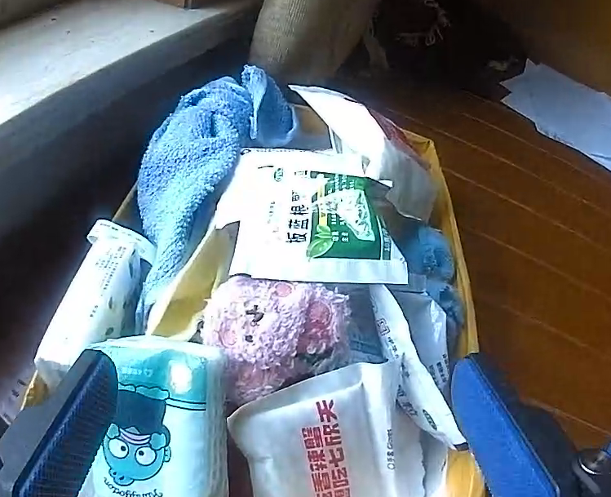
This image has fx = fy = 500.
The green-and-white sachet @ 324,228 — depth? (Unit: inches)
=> 7.9in.
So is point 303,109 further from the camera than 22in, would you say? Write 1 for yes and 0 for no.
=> 0
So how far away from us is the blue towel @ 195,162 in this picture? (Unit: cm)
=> 25.7cm.
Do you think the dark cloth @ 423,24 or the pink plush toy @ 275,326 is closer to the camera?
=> The pink plush toy.
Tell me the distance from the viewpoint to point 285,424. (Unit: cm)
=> 17.7cm.
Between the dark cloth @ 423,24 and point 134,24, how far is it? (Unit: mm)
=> 371mm.
